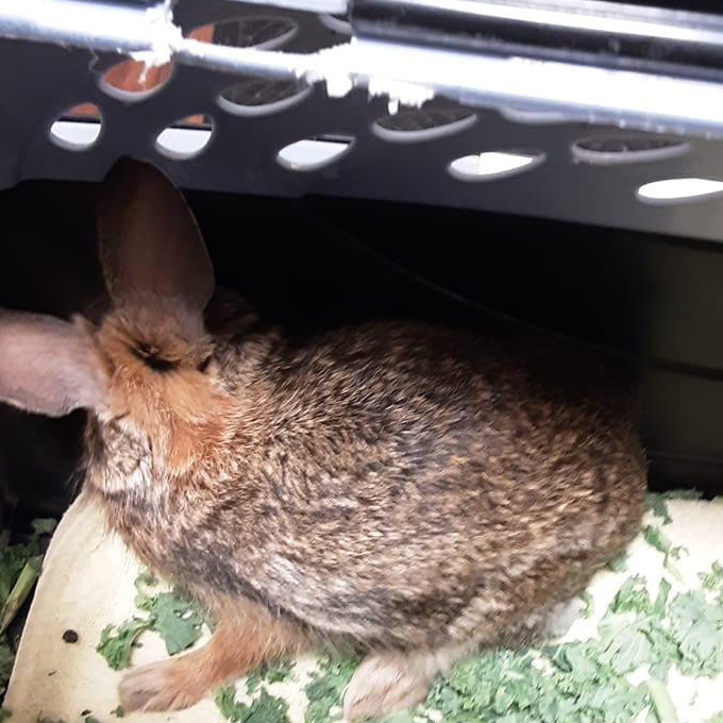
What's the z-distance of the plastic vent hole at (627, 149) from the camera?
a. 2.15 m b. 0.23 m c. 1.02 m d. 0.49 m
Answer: d
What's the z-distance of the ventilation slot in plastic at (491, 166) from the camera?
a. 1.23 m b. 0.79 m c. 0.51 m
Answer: c
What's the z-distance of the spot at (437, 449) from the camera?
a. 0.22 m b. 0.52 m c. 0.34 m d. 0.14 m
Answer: b
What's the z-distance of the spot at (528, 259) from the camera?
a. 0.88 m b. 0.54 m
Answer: b
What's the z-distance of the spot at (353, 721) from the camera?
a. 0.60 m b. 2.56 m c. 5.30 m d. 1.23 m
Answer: a
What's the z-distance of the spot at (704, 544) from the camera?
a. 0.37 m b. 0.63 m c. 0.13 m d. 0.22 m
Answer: b
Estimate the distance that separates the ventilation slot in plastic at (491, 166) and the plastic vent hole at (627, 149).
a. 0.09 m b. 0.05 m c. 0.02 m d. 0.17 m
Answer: b
